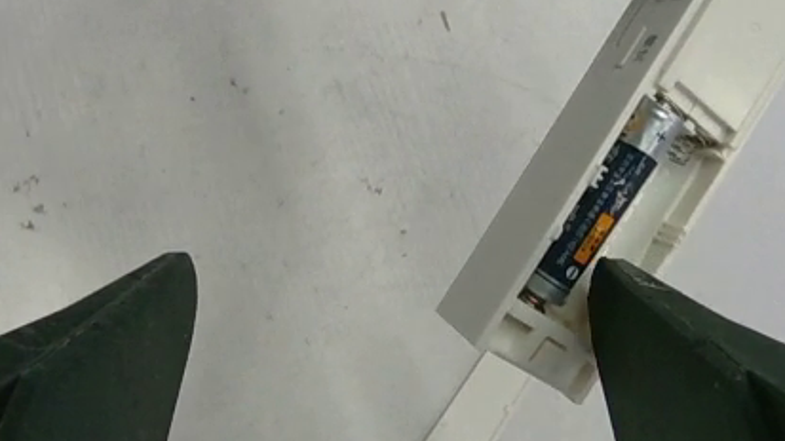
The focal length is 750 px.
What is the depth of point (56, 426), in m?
0.089
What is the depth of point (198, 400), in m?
0.299
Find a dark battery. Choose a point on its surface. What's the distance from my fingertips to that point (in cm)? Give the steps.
Where the fingertips would meet: pixel (389, 274), depth ≈ 14.9 cm
Dark battery: pixel (656, 124), depth ≈ 14.0 cm
Forward = object depth - fingertip depth = 14.0 - 14.9 = -0.9 cm
Right of the fingertips ≈ 5.0 cm
Down from the fingertips ≈ -2.9 cm
Straight-line distance = sqrt(forward^2 + right^2 + down^2) = sqrt((-0.9)^2 + 5.0^2 + (-2.9)^2) = 5.8 cm
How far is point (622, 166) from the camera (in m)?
0.139
